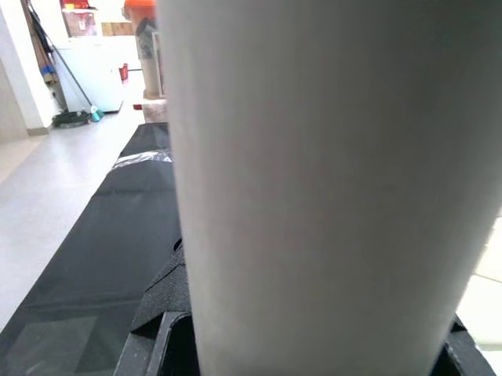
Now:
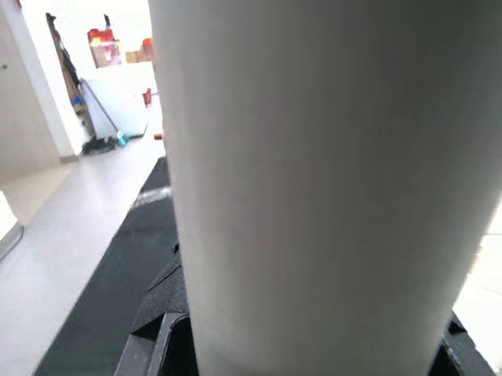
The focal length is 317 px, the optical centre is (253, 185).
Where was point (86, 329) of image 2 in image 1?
[64, 279]
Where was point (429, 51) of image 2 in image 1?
out of view
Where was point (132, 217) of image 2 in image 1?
[110, 179]
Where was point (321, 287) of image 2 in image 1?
out of view
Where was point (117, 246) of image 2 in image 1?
[96, 204]
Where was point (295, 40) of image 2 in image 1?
out of view
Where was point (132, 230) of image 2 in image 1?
[111, 190]
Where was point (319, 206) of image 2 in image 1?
out of view
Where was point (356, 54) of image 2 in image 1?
out of view
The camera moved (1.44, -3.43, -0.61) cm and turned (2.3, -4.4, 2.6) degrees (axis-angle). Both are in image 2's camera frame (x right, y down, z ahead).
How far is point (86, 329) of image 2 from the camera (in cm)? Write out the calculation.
In image 1: (64, 279)
Lens distortion: small
Without the rotation = (64, 279) rotated by (-2.3, 4.4, -2.6) degrees = (98, 297)
Shift in y = 297 − 329 = -32 px
Pixels from centre = 297 − 185 = 112 px
Depth = (focal length × move down − pixels from centre × move ahead) / shift = (317 × (-3.43) − 112 × (-0.61)) / (-32) = (-1087.31 − (-68.32)) / (-32) = -1018.99 / (-32) = 31.8 cm
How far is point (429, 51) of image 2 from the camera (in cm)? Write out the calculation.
In image 1: out of view, so can't triangulate
Depth ≈ 3.5 cm
